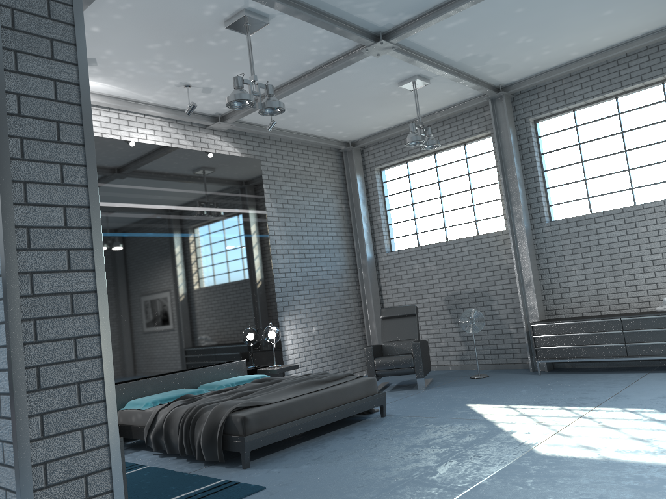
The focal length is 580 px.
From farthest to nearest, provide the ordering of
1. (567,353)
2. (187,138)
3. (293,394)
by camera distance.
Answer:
(187,138) > (567,353) > (293,394)

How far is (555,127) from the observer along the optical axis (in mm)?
8104

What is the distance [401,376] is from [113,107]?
5631 mm

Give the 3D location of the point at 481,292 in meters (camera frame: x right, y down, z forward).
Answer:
(2.23, 0.65, 8.67)

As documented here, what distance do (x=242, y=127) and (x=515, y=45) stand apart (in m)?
3.78

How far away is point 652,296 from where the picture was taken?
7133 millimetres

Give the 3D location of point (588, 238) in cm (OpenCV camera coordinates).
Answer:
(338, -15, 763)

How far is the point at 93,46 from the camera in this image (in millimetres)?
5602

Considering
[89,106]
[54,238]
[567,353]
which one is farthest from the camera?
[567,353]

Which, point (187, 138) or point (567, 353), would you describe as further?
point (187, 138)

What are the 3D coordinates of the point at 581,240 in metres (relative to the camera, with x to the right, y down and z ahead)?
(3.31, -0.13, 7.69)

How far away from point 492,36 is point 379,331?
5.05m

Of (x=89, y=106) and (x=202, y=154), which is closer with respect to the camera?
(x=89, y=106)

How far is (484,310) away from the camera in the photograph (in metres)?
8.64

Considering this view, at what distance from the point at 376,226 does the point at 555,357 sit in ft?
12.4

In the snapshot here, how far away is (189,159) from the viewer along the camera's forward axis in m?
7.59

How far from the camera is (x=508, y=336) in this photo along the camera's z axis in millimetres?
8396

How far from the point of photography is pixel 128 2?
4.93m

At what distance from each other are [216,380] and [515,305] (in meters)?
4.31

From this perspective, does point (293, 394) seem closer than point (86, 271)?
No

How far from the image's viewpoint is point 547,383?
270 inches

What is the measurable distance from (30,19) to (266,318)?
6.48 meters

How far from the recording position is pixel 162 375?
668 centimetres
